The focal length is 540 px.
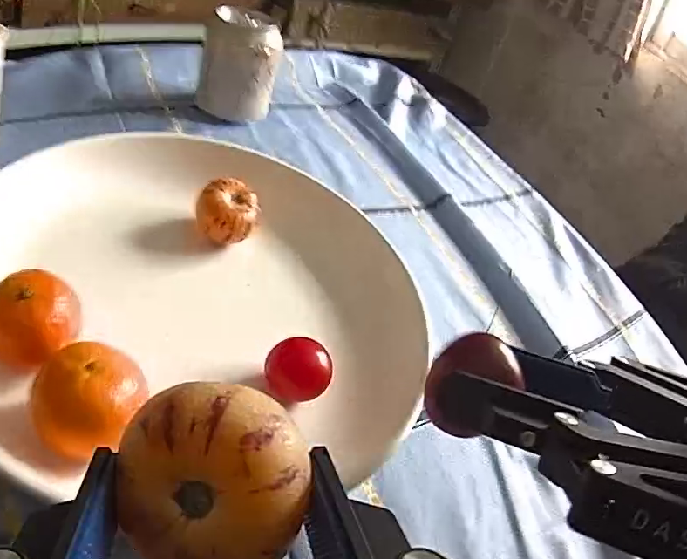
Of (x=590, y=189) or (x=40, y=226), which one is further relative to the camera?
(x=590, y=189)

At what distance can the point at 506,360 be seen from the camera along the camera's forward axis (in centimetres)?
19.3

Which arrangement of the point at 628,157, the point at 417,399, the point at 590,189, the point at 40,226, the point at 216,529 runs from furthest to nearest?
the point at 590,189 → the point at 628,157 → the point at 40,226 → the point at 417,399 → the point at 216,529

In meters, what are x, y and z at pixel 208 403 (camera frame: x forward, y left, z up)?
(0.103, 0.027, -0.025)

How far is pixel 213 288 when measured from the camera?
288 millimetres

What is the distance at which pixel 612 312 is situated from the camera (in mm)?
429

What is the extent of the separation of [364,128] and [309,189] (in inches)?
7.92

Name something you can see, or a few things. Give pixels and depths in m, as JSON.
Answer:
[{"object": "white plate", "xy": [375, 278], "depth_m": 0.312}]

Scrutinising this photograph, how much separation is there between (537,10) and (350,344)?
155.9 cm

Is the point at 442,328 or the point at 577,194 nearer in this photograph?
the point at 442,328

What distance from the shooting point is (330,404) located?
0.840 feet

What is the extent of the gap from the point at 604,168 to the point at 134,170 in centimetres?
144.9

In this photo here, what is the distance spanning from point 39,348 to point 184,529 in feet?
0.433

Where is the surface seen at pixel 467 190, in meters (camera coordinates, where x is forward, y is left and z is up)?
(0.492, -0.119, 0.083)

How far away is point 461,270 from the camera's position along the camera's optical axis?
1.300ft

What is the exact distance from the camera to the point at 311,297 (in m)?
0.311

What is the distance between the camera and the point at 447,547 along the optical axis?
0.231m

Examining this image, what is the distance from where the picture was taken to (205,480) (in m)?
0.096
